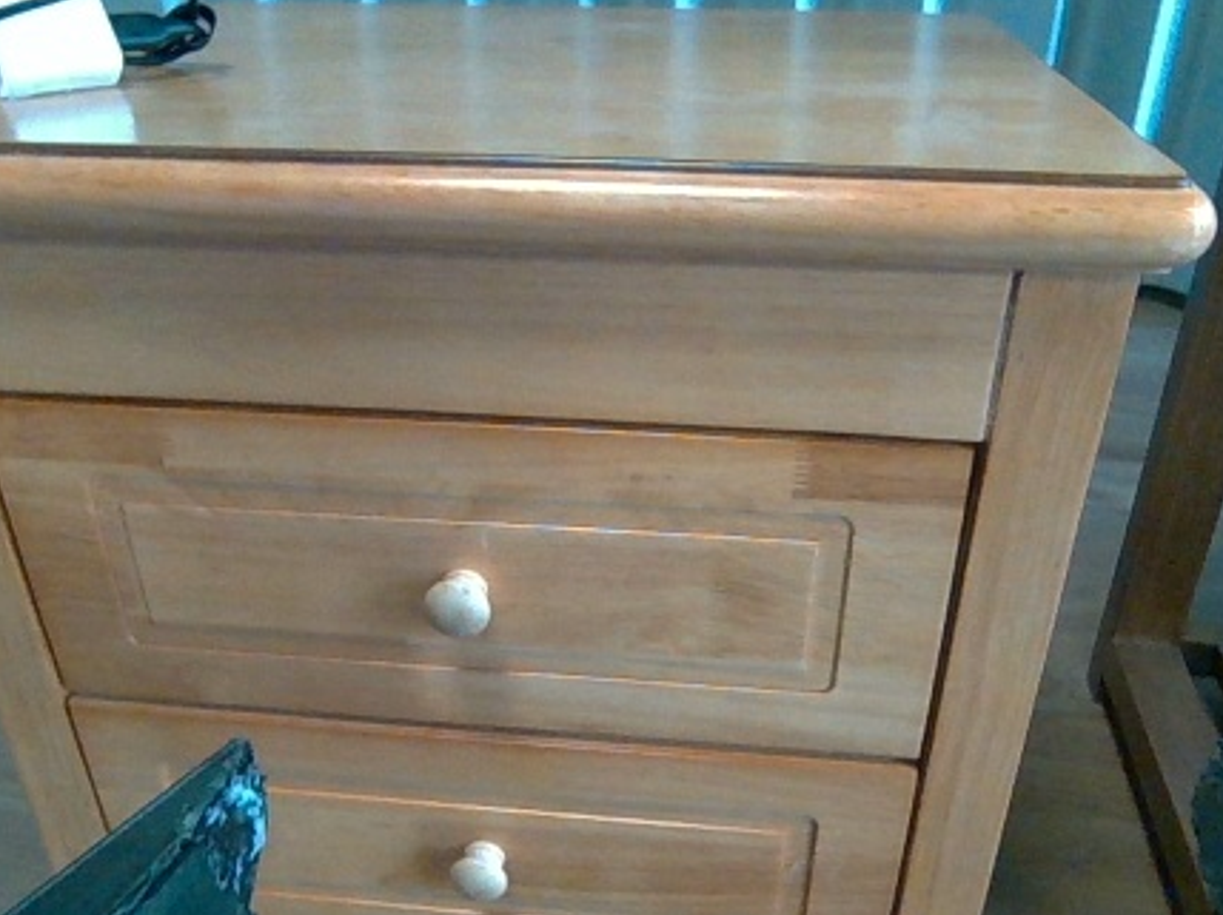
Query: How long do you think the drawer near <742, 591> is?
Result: 0.368 m
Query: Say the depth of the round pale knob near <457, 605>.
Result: 0.426 m
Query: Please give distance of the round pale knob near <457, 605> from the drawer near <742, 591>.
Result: 0.107 m
